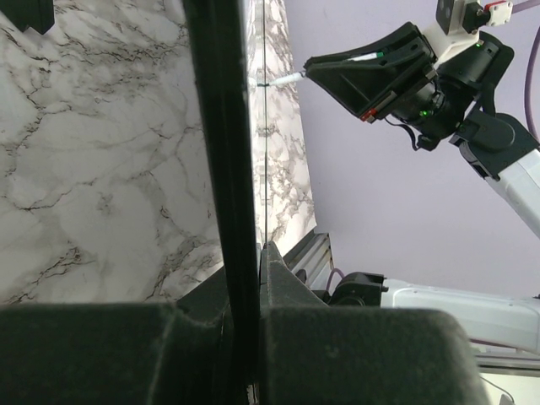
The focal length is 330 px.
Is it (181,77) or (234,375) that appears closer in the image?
(234,375)

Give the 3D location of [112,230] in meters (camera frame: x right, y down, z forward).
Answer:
(-0.114, 0.017, 0.234)

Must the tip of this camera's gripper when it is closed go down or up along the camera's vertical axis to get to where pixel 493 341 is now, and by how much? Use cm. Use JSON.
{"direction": "down", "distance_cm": 14.6}

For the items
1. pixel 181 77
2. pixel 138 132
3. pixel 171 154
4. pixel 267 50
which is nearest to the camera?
pixel 138 132

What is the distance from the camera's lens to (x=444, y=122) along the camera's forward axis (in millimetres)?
408

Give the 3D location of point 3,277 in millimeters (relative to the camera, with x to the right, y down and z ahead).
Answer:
(-139, 36, 169)

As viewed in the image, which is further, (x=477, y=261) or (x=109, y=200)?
(x=477, y=261)

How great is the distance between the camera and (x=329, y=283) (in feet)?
2.54

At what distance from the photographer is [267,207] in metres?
0.50

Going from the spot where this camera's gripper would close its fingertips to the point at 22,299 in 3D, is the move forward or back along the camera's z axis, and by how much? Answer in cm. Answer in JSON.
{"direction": "forward", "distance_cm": 2.7}

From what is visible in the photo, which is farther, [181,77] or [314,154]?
[314,154]

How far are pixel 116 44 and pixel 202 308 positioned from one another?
0.833 ft

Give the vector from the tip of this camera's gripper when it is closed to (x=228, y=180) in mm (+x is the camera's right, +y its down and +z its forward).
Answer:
(-1, -23, -95)

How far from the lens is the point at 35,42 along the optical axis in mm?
195

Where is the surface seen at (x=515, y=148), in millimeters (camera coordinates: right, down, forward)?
(281, -66, 377)

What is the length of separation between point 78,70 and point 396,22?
0.65 meters

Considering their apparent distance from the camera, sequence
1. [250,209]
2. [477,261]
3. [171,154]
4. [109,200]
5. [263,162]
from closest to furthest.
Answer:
[250,209] < [109,200] < [171,154] < [263,162] < [477,261]

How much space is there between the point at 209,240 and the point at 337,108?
0.50 meters

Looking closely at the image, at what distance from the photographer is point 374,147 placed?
0.72 metres

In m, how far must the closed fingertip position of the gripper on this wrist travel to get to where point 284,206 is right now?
0.42

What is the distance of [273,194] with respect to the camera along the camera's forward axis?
0.53 m

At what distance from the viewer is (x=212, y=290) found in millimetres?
89

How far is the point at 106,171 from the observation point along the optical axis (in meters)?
0.23

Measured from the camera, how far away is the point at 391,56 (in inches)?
13.73

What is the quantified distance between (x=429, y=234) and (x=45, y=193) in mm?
712

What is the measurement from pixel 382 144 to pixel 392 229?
0.628 ft

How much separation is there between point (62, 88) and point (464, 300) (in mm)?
478
